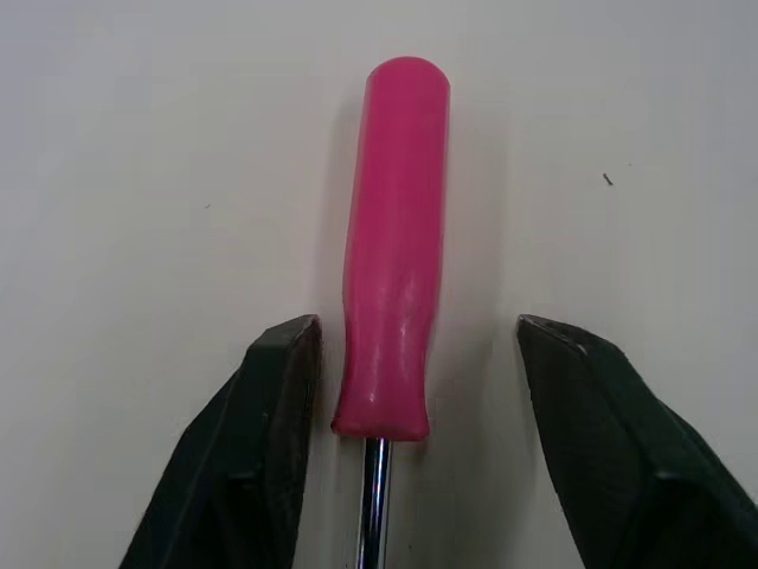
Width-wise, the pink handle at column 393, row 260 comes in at 2.0cm.
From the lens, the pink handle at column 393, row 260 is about 9.6cm away.
